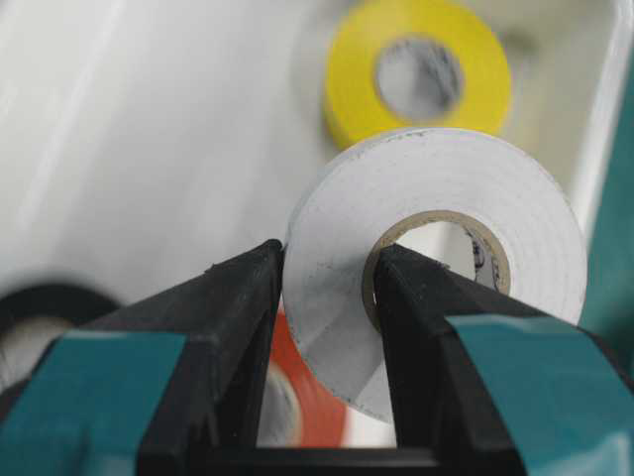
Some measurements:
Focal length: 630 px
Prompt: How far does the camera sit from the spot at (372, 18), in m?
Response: 0.26 meters

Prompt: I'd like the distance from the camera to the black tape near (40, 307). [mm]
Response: 226 millimeters

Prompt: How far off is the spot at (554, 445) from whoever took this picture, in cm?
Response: 6 centimeters

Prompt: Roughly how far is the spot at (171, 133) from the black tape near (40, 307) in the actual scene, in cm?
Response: 8 centimeters

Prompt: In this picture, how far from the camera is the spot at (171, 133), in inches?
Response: 10 inches

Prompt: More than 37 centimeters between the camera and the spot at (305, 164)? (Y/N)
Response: N

